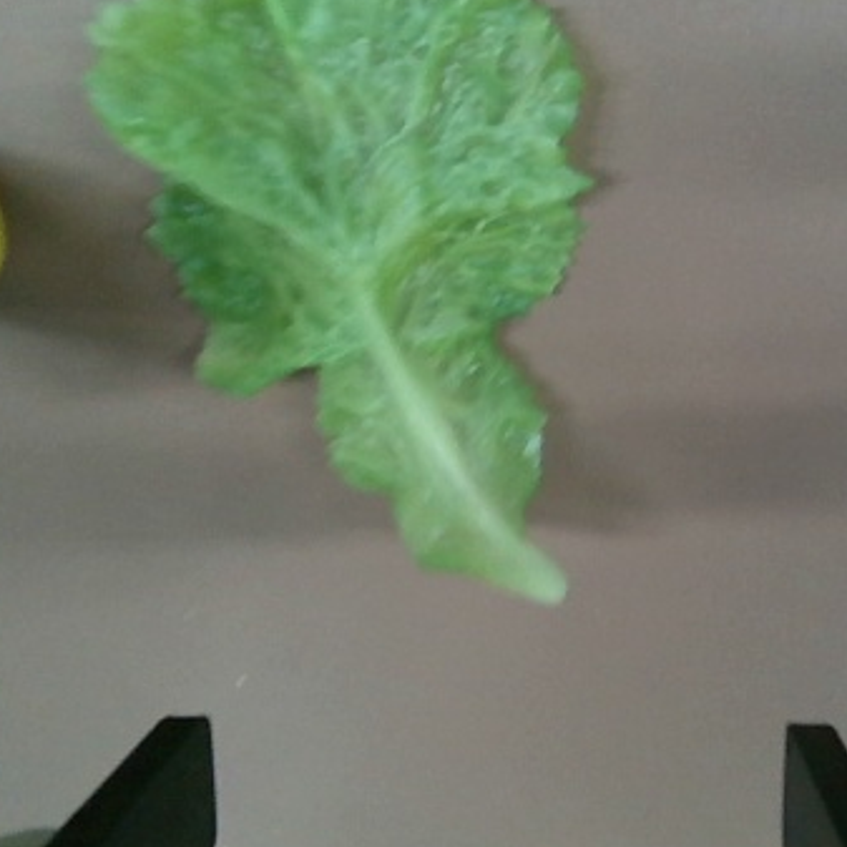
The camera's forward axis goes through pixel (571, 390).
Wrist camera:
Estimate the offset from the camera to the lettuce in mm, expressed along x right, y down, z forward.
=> -51, -67, 225
